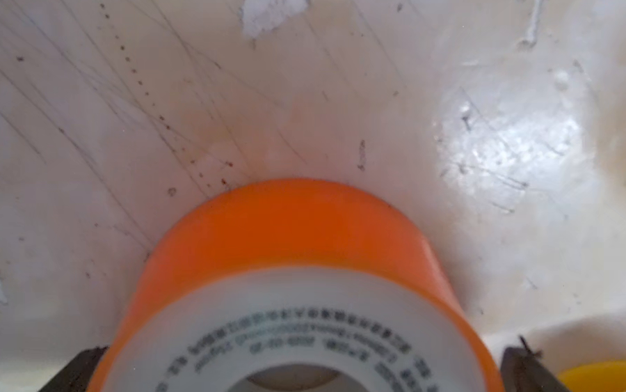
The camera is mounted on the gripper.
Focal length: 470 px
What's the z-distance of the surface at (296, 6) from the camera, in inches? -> roughly 3.0 inches
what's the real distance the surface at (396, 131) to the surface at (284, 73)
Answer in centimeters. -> roughly 2.3 centimeters
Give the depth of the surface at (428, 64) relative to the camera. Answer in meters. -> roughly 0.082 meters
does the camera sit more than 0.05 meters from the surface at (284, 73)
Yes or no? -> yes
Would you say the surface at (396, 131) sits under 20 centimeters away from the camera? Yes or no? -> yes
